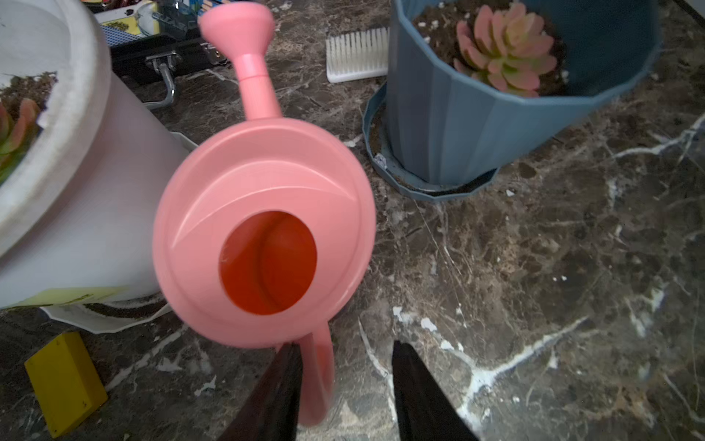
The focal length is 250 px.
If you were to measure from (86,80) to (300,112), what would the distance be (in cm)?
17.6

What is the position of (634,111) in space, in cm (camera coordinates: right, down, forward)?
(29.7, -9.9, 25.4)

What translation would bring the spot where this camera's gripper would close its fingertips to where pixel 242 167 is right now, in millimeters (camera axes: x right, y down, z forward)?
(-46, -70, 15)

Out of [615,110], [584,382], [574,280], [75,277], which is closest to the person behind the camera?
[75,277]

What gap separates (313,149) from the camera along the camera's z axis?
10.6 centimetres

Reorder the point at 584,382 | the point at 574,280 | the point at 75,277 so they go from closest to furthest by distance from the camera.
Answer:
the point at 75,277 → the point at 584,382 → the point at 574,280

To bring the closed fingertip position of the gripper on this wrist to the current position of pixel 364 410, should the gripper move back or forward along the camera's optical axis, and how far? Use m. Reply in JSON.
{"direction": "forward", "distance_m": 0.086}

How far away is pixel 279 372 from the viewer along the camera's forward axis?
78mm

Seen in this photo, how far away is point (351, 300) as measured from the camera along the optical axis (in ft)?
0.670

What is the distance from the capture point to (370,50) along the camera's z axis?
0.250m

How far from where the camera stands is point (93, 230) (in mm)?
126

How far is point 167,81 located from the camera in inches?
10.02

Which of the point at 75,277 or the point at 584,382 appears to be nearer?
the point at 75,277

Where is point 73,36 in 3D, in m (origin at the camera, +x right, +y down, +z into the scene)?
(-0.114, -0.069, 0.103)

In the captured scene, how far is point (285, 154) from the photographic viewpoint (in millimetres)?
110

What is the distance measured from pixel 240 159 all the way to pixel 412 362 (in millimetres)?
101

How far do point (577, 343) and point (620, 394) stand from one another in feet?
0.129

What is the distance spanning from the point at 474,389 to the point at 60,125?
10.69 inches

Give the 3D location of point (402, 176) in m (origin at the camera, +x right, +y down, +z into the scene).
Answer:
(0.052, -0.032, 0.228)

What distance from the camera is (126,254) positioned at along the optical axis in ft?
0.492

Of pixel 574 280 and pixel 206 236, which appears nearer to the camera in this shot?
pixel 206 236

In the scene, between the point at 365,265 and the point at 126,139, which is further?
the point at 126,139

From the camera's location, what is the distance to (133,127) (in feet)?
0.473

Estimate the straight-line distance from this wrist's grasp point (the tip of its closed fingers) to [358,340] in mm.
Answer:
109

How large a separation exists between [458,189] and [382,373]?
0.157 meters

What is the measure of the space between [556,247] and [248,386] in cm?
27.6

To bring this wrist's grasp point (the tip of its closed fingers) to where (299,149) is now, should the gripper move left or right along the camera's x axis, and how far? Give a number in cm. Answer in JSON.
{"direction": "left", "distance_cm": 2.1}
